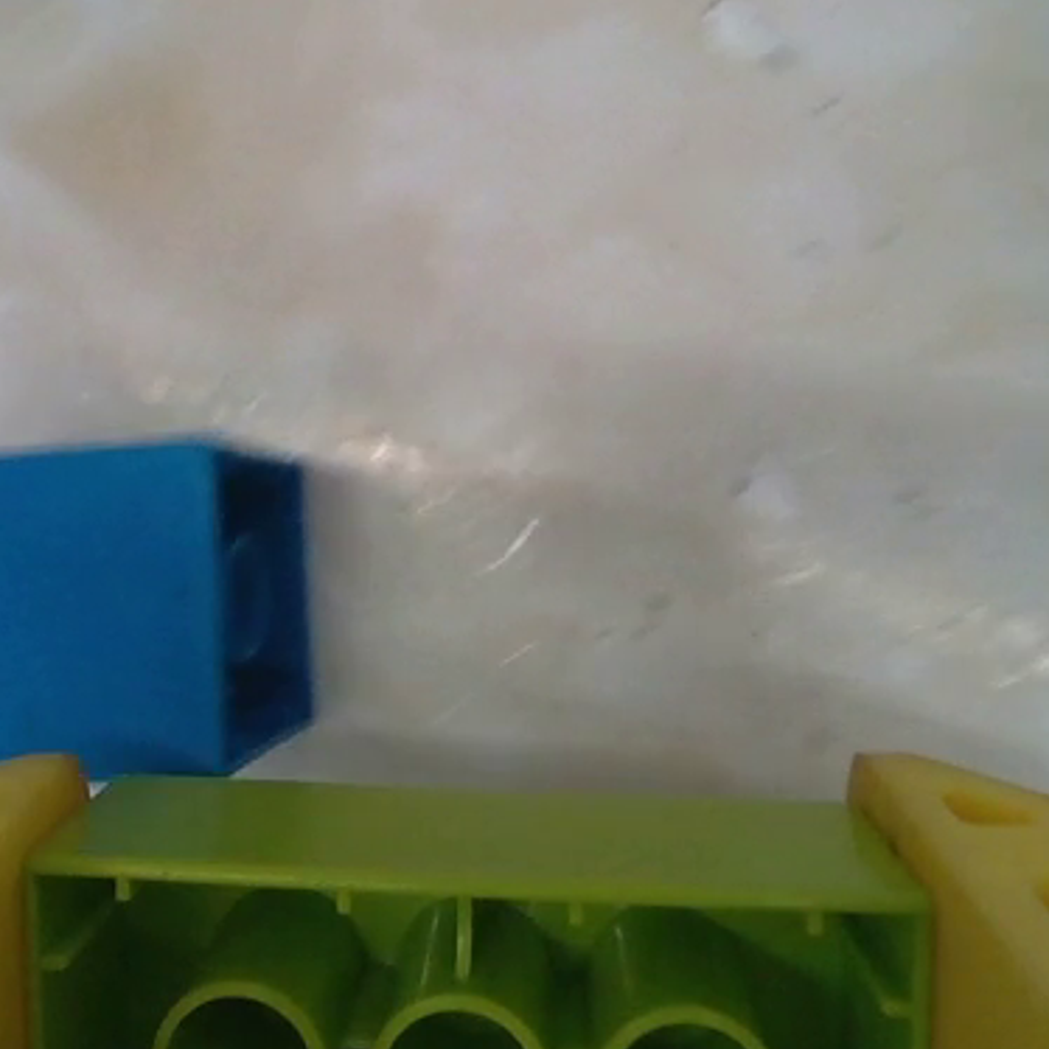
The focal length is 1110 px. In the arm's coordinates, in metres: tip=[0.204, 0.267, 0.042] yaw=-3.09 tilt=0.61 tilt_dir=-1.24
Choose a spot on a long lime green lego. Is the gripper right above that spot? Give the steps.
Long lime green lego: pixel (481, 924)
Spot straight below the gripper: (445, 818)
Gap right in the picture ≈ 0.005 m
Gap up in the picture ≈ -0.003 m
Picture right, in the arm's axes = (cos(yaw), sin(yaw)) = (cos(-3.09), sin(-3.09)) = (-0.999, -0.052)
Picture up, in the arm's axes = (-sin(yaw), cos(yaw)) = (0.052, -0.999)
Move = gap right · picture right + gap up · picture up = 0.005 · (-0.999, -0.052) + (-0.003) · (0.052, -0.999) = (-0.005, 0.003) m
New position = tip + move = (0.204, 0.267) + (-0.005, 0.003) = (0.199, 0.270) m
Distance to move = √((-0.005)² + 0.003²) = 0.006 m
Lined up (within 0.02 m)? 0.006 < 0.02, so yes
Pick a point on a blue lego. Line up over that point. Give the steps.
Blue lego: pixel (71, 610)
Spot straight below the gripper: (445, 818)
Gap right in the picture ≈ -0.036 m
Gap up in the picture ≈ 0.018 m
Picture right, in the arm's axes = (cos(yaw), sin(yaw)) = (cos(-3.09), sin(-3.09)) = (-0.999, -0.052)
Picture up, in the arm's axes = (-sin(yaw), cos(yaw)) = (0.052, -0.999)
Move = gap right · picture right + gap up · picture up = -0.036 · (-0.999, -0.052) + 0.018 · (0.052, -0.999) = (0.037, -0.016) m
New position = tip + move = (0.204, 0.267) + (0.037, -0.016) = (0.241, 0.251) m
Distance to move = √(0.037² + (-0.016)²) = 0.040 m
Already lined up (within 0.02 m)? 0.040 ≥ 0.02, so no
